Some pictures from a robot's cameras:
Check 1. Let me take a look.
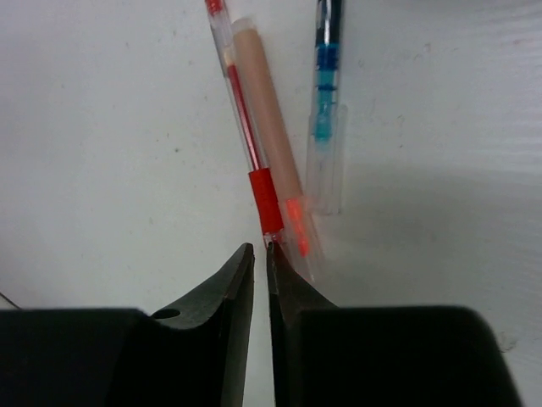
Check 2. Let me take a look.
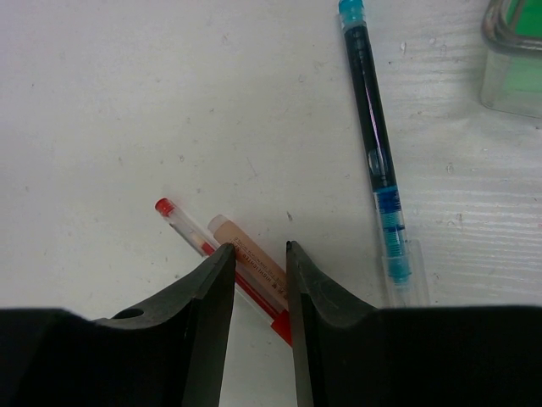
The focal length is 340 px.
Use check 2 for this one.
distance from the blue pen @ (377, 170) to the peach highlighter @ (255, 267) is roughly 7.0 cm
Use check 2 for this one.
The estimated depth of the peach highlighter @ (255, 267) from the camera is 15.6 cm.
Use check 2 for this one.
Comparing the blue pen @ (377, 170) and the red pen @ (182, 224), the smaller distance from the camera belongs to the blue pen.
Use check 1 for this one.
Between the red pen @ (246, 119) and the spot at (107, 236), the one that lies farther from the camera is the spot at (107, 236).
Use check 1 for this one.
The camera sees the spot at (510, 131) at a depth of 10.4 cm.
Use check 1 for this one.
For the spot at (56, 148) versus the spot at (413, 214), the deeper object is the spot at (56, 148).
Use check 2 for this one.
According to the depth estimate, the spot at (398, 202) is 13.0 cm from the camera.
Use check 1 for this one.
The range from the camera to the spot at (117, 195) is 23.8 cm.
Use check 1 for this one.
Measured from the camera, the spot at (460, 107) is 11.1 cm away.
